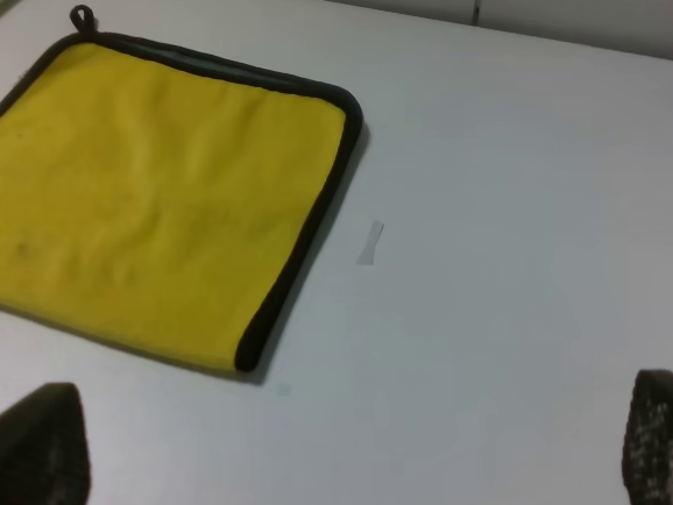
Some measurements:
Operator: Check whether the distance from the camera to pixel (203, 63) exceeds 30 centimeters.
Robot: Yes.
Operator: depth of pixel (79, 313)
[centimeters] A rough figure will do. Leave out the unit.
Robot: 44
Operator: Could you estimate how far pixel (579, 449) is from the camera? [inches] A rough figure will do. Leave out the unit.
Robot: 15
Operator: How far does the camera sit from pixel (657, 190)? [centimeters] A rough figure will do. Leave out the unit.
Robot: 52
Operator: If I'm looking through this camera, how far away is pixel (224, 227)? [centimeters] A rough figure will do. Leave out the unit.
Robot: 48
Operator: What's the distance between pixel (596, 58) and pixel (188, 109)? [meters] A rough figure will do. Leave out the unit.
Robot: 0.36
